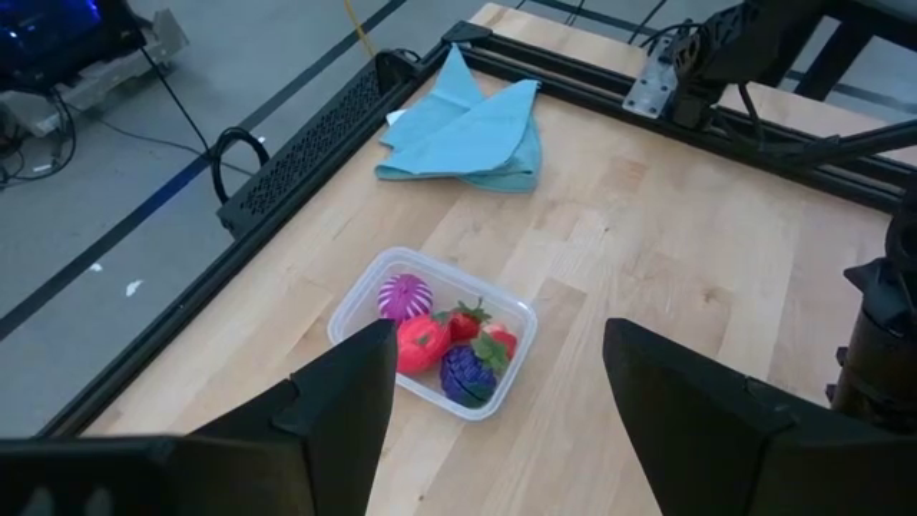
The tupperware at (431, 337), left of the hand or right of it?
Left

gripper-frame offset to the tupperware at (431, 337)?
Left 3.9 cm; down 15.2 cm; forward 27.5 cm

